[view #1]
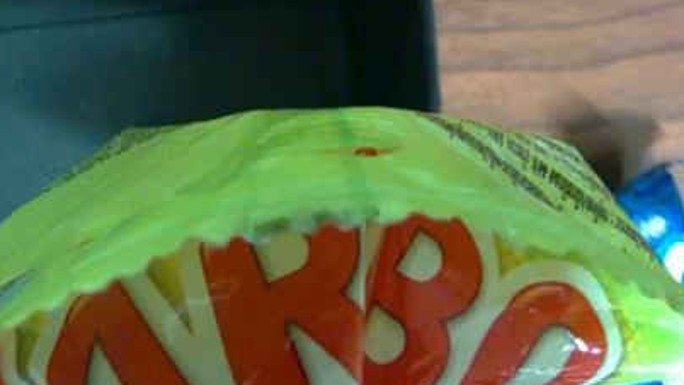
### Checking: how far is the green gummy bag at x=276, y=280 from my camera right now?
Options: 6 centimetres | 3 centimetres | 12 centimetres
6 centimetres

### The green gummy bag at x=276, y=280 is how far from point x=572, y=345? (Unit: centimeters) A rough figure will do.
4 centimetres

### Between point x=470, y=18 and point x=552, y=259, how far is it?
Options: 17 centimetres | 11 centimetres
17 centimetres

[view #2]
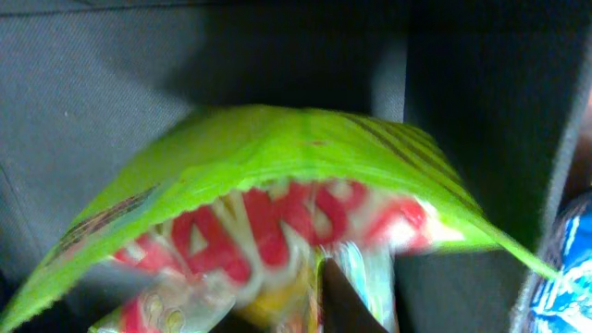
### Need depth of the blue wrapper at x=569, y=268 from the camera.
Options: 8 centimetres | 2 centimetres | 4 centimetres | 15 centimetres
15 centimetres

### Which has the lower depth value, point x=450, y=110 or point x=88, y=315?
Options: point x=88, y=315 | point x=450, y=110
point x=450, y=110

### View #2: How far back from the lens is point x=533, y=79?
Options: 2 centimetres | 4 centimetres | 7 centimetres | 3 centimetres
7 centimetres

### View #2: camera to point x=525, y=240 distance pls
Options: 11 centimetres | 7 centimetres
7 centimetres

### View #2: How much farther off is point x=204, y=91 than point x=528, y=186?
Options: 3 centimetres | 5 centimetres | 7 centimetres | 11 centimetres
5 centimetres

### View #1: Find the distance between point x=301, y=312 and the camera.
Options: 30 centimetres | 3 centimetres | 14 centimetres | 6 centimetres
6 centimetres

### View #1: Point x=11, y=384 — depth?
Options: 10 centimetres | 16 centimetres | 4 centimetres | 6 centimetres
6 centimetres

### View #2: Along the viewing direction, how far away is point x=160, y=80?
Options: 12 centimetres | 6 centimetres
12 centimetres

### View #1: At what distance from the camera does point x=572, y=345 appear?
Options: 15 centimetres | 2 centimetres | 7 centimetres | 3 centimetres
7 centimetres

